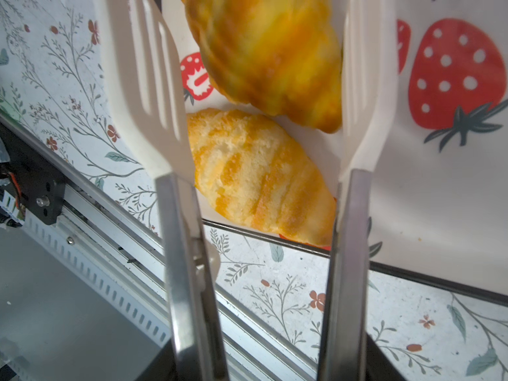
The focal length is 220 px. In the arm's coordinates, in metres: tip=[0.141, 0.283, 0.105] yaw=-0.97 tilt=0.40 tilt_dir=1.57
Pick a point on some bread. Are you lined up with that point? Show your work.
Bread: at (259, 180)
Where the gripper would land: (301, 240)
Error right in the picture: about -0.020 m
Error up in the picture: about 0.047 m
Picture right, in the arm's axes = (cos(yaw), sin(yaw)) = (cos(-0.97), sin(-0.97)) = (0.565, -0.825)
Picture up, in the arm's axes = (-sin(yaw), cos(yaw)) = (0.825, 0.565)
Move = error right * picture right + error up * picture up = -0.020 * (0.565, -0.825) + 0.047 * (0.825, 0.565) = (0.027, 0.043) m
Goal = tip + move = (0.141, 0.283) + (0.027, 0.043) = (0.168, 0.326) m
Length of the move = sqrt(0.027^2 + 0.043^2) = 0.051 m
Lined up (within 0.02 m)? 0.051 >= 0.02, so no
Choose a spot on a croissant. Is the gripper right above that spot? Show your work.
Croissant: at (270, 51)
Where the gripper would land: (301, 240)
Error right in the picture: about -0.012 m
Error up in the picture: about 0.108 m
Picture right, in the arm's axes = (cos(yaw), sin(yaw)) = (cos(-0.97), sin(-0.97)) = (0.565, -0.825)
Picture up, in the arm's axes = (-sin(yaw), cos(yaw)) = (0.825, 0.565)
Move = error right * picture right + error up * picture up = -0.012 * (0.565, -0.825) + 0.108 * (0.825, 0.565) = (0.082, 0.071) m
Goal = tip + move = (0.141, 0.283) + (0.082, 0.071) = (0.223, 0.354) m
Length of the move = sqrt(0.082^2 + 0.071^2) = 0.108 m
Lined up (within 0.02 m)? 0.108 >= 0.02, so no
